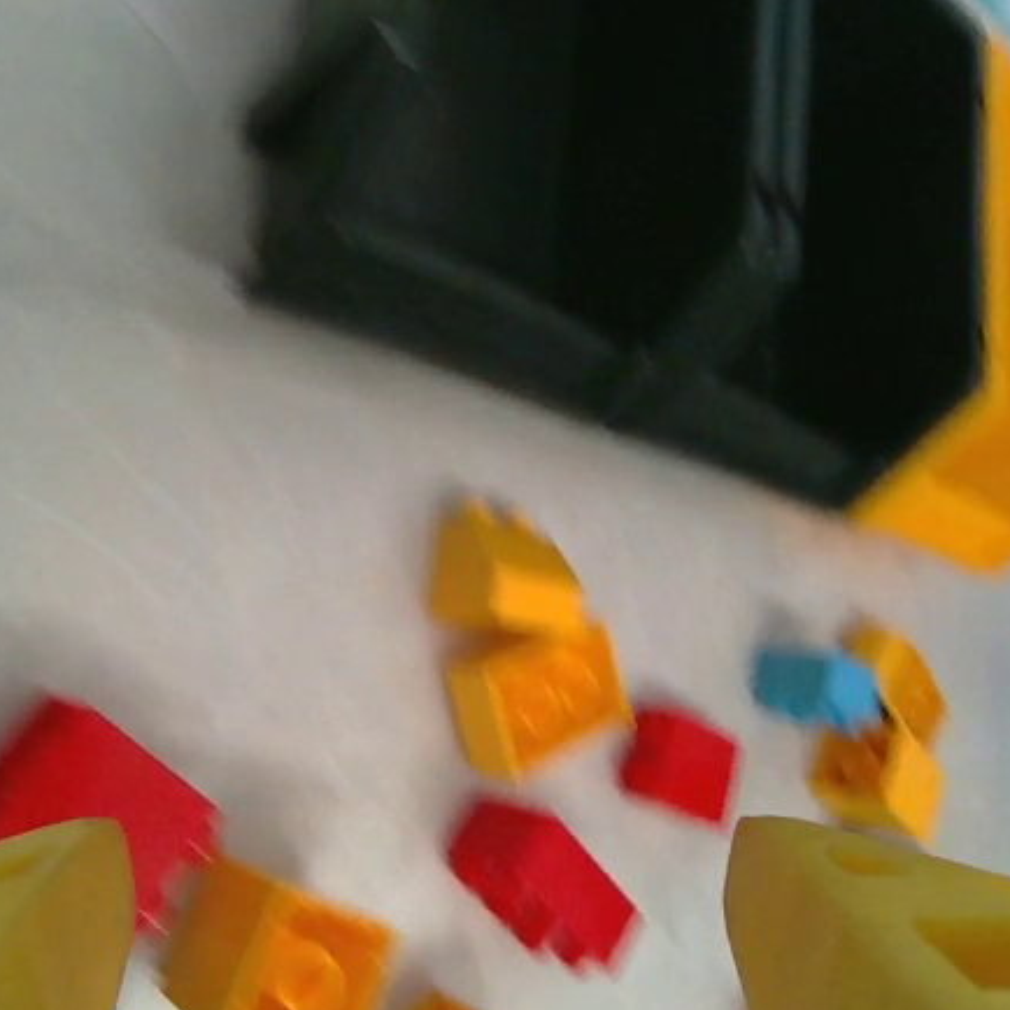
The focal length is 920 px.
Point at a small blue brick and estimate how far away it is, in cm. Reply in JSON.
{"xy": [813, 687], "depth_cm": 32.3}
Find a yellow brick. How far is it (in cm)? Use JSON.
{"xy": [275, 971], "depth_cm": 18.5}
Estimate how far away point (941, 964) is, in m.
0.06
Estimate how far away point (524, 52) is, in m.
0.30
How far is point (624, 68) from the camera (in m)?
0.29
